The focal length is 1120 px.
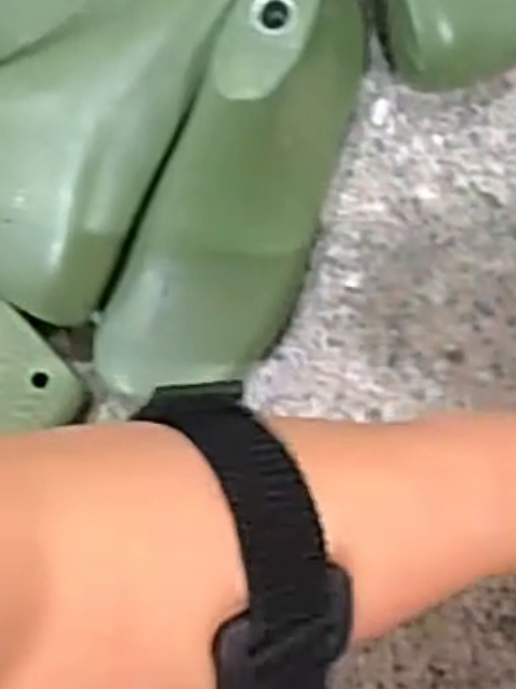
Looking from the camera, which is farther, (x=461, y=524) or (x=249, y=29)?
(x=249, y=29)

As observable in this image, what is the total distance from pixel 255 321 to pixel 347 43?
11.6 cm

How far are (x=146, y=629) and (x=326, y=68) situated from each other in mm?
273

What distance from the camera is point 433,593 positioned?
0.251 m

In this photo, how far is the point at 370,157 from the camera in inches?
18.31

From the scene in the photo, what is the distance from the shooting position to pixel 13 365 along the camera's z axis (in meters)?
0.450

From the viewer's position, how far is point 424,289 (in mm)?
460

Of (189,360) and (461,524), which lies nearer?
(461,524)

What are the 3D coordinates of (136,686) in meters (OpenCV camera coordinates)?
(-0.022, 0.063, 0.209)

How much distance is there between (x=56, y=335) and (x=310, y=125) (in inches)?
5.57

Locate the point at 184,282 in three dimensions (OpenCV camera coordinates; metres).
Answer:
(-0.029, -0.025, 0.443)

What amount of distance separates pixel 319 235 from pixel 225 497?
257 millimetres

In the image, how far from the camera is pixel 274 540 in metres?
0.228

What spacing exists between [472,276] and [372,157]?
0.214 feet

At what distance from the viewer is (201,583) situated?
0.216m

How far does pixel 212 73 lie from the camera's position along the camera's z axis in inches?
15.65

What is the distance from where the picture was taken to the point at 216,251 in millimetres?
436

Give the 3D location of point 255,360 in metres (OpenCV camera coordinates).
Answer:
(-0.001, 0.006, 0.461)

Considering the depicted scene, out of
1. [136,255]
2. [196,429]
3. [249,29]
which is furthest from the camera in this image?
[136,255]

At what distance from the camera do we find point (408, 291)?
1.512ft

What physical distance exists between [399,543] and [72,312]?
0.236 metres

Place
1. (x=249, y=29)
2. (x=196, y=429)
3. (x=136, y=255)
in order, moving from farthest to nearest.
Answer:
(x=136, y=255) > (x=249, y=29) > (x=196, y=429)
